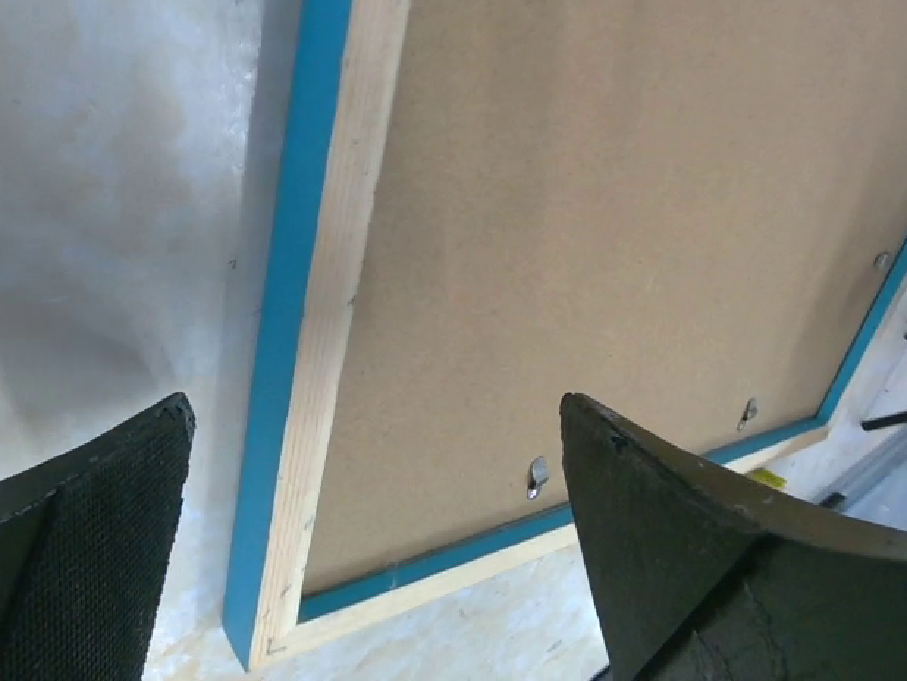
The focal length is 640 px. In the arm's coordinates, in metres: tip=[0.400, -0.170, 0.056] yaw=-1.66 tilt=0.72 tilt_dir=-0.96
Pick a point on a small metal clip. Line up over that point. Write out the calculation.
Small metal clip: pixel (537, 479)
Where the gripper would land: (336, 378)
Error right in the picture ≈ 0.101 m
Error up in the picture ≈ -0.084 m
Picture right, in the arm's axes = (cos(yaw), sin(yaw)) = (cos(-1.66), sin(-1.66)) = (-0.089, -0.996)
Picture up, in the arm's axes = (-sin(yaw), cos(yaw)) = (0.996, -0.089)
Move = error right * picture right + error up * picture up = 0.101 * (-0.089, -0.996) + (-0.084) * (0.996, -0.089) = (-0.093, -0.093) m
Goal = tip + move = (0.400, -0.170) + (-0.093, -0.093) = (0.307, -0.263) m
Length of the move = sqrt((-0.093)^2 + (-0.093)^2) = 0.132 m
Lined up to begin with (within 0.02 m)? 0.132 >= 0.02, so no
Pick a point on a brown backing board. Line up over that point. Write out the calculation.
Brown backing board: pixel (671, 138)
Where the gripper would land: (336, 378)
Error right in the picture ≈ 0.136 m
Error up in the picture ≈ 0.049 m
Picture right, in the arm's axes = (cos(yaw), sin(yaw)) = (cos(-1.66), sin(-1.66)) = (-0.089, -0.996)
Picture up, in the arm's axes = (-sin(yaw), cos(yaw)) = (0.996, -0.089)
Move = error right * picture right + error up * picture up = 0.136 * (-0.089, -0.996) + 0.049 * (0.996, -0.089) = (0.037, -0.140) m
Goal = tip + move = (0.400, -0.170) + (0.037, -0.140) = (0.437, -0.310) m
Length of the move = sqrt(0.037^2 + (-0.140)^2) = 0.145 m
Lined up to begin with (within 0.02 m)? 0.145 >= 0.02, so no
